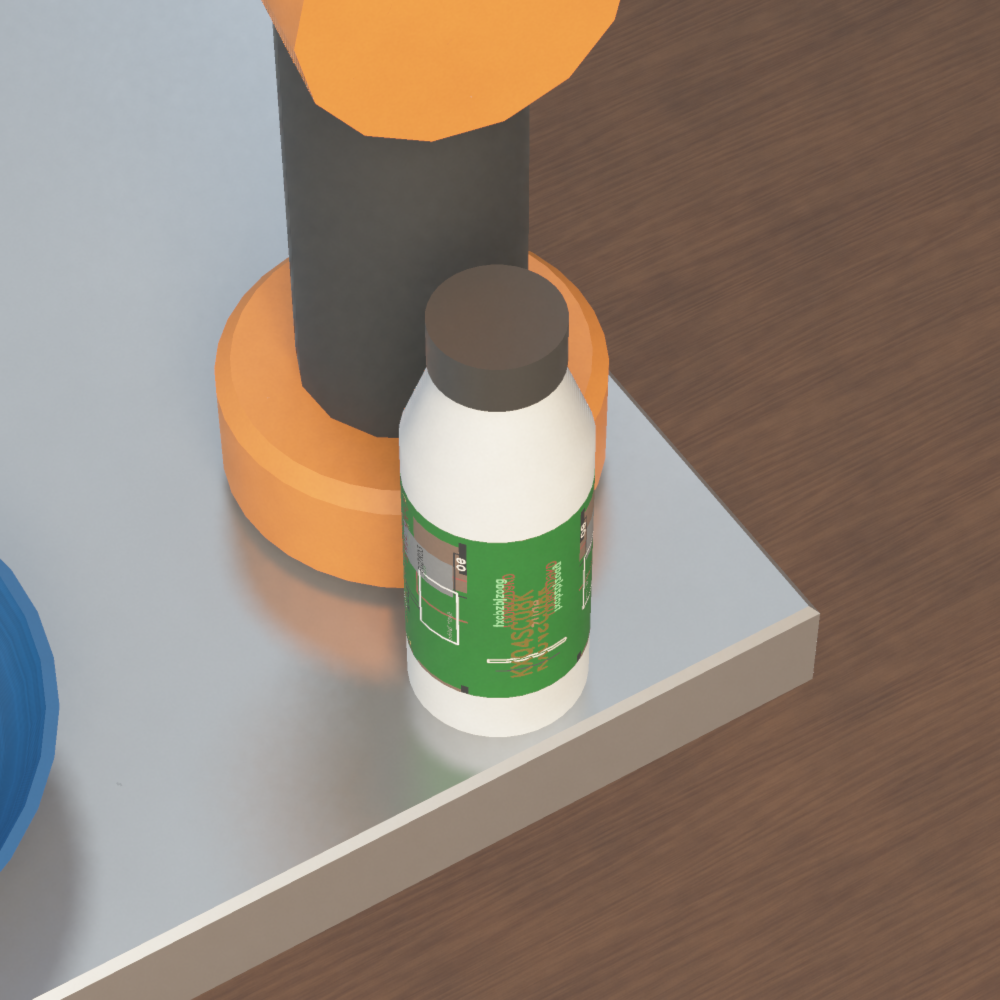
In the comparison between the surface at (203, 101) and the surface at (505, 631), the closer to the camera is the surface at (505, 631).
The distance of the bottle at pixel (497, 507) from the surface at (297, 532) is about 9.6 centimeters.
From the viewpoint of this photo, the bottle at pixel (497, 507) is 71.4 centimeters away.
The surface at (763, 847) sits 176.4 centimeters from the camera.
The surface at (186, 908) appears at a camera distance of 74.7 centimeters.
The real-world distance between the surface at (423, 480) and the surface at (306, 235) is approximately 7.1 centimeters.
